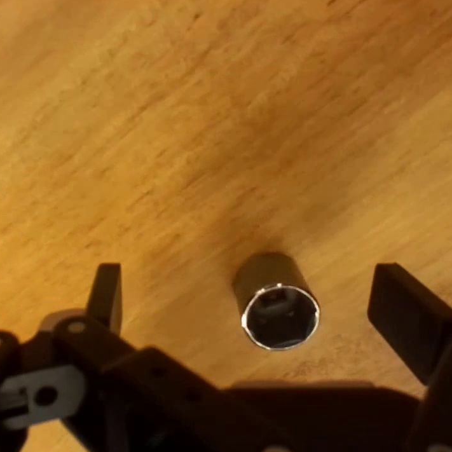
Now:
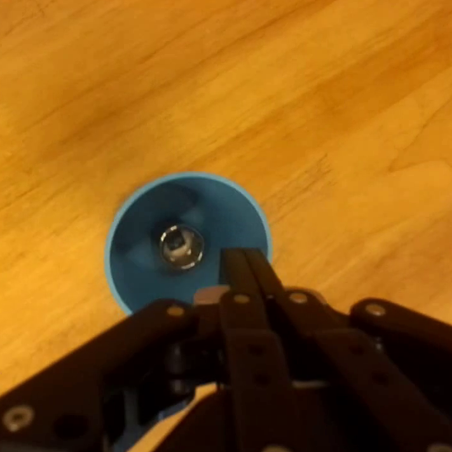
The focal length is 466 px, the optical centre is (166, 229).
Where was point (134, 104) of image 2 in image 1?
out of view
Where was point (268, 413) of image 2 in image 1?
on the gripper
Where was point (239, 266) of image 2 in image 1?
on the gripper
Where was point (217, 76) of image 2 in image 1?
out of view
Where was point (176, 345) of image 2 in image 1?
on the gripper
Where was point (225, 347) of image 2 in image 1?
on the gripper
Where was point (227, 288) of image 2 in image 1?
on the gripper
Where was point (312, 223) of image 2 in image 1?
out of view
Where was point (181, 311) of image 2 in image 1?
on the gripper
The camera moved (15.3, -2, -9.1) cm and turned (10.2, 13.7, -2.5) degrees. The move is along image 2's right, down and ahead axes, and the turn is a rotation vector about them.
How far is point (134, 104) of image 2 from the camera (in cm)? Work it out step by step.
Match in image 1: out of view, so can't triangulate
Estimated depth ≈ 27.7 cm
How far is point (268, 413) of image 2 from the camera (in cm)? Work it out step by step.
Match in image 1: it moves with the camera, so can't triangulate
Estimated depth ≈ 7.7 cm
